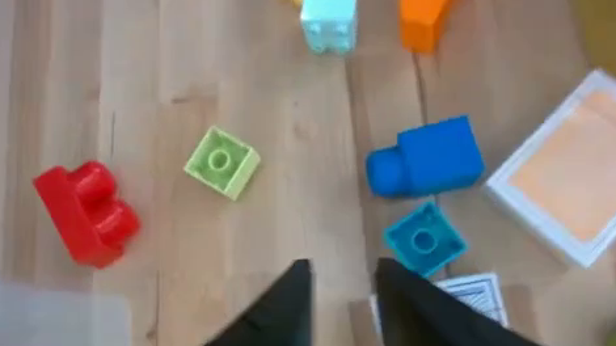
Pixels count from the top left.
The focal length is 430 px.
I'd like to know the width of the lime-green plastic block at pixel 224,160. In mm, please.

Looks like 36 mm.

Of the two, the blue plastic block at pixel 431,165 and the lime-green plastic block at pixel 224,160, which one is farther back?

The lime-green plastic block sits farther back.

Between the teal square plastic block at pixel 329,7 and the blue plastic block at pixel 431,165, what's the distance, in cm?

11 cm or so.

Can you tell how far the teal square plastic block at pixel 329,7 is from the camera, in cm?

Its depth is about 25 cm.

